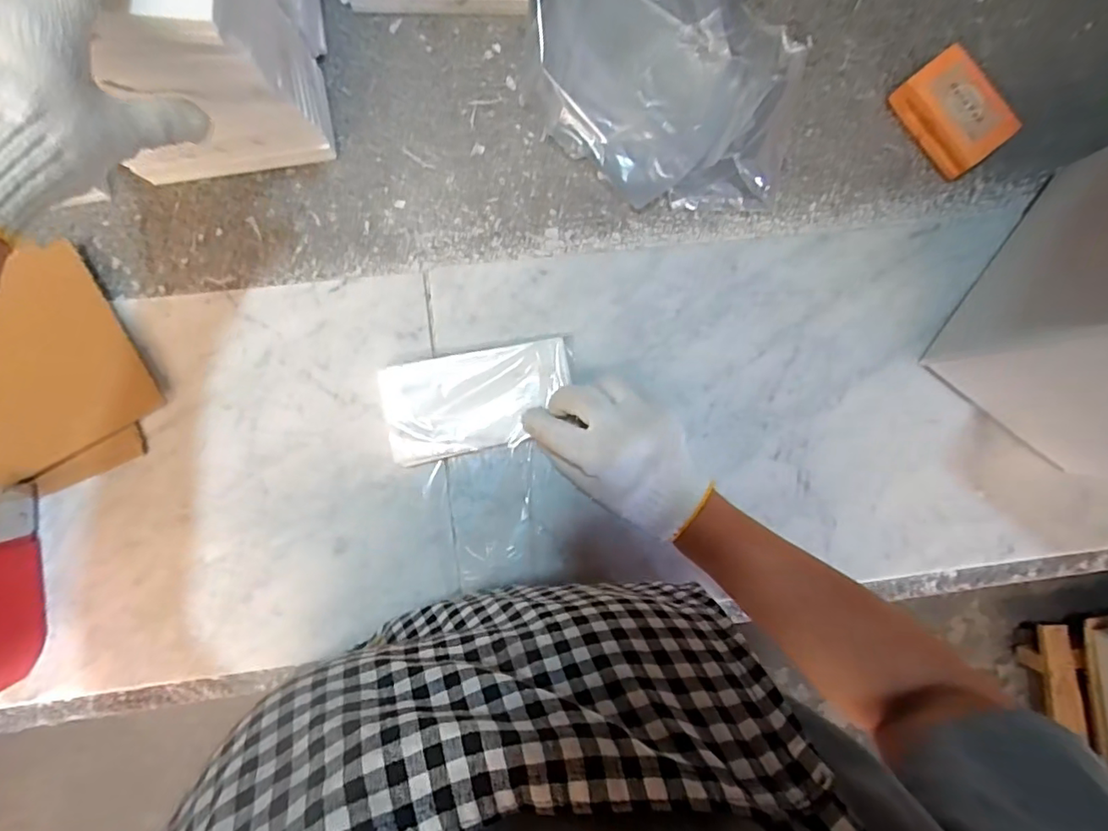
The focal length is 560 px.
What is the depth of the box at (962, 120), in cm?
49.4
